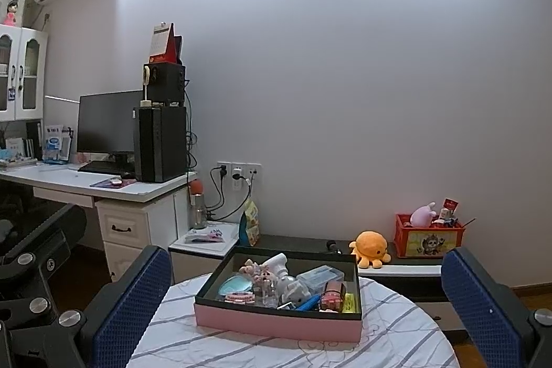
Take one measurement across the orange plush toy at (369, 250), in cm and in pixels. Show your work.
Actual span ≈ 17.3 cm
Edges: (364, 231), (374, 268)
Span in the image = √((374 − 364)² + (268 − 231)²) = 38 px
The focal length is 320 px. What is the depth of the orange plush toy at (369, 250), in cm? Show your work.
Depth = focal length × actual span ÷ span in the image = 320 × 17.3 ÷ 38 = 145.7 cm
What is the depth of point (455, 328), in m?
1.278
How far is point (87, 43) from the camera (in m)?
1.787
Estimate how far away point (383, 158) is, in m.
1.621
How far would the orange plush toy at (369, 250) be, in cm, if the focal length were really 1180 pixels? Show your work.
Depth = focal length × actual span ÷ span in the image = 1180 × 17.3 ÷ 38 = 537.2 cm
